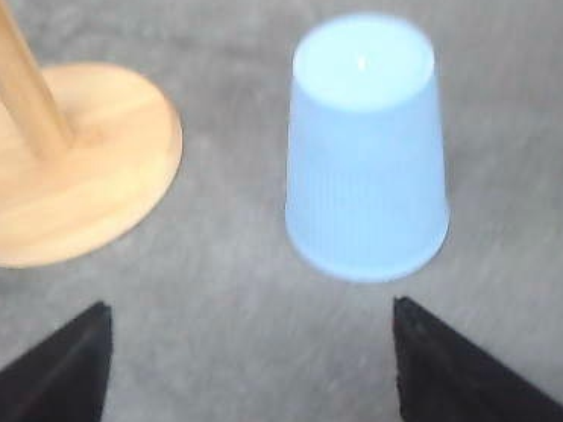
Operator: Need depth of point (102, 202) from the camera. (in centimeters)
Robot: 36.9 centimeters
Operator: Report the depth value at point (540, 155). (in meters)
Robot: 0.373 meters
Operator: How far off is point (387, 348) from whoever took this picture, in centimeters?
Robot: 31.8 centimeters
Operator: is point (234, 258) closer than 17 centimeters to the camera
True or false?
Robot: false
